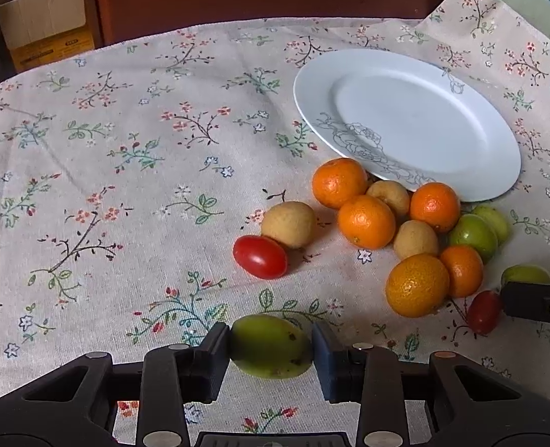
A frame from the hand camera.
(1) For this image, determine the depth of the point at column 480, row 304.
(a) 18.7 cm (b) 34.9 cm
Solution: a
(2) Of the two, the point at column 296, row 203 and the point at column 201, row 8, which is closest to the camera?
(a) the point at column 296, row 203 (b) the point at column 201, row 8
Solution: a
(3) Does the camera see the point at column 61, row 409 from a shorter distance than the point at column 420, row 82?
(a) Yes (b) No
Solution: a
(4) Tell me the distance between the camera and the point at column 50, row 307.
(a) 17.7 cm (b) 9.9 cm
Solution: a
(5) From the camera, how far is the point at column 357, row 219?
(a) 20.3 cm (b) 29.5 cm
Solution: a
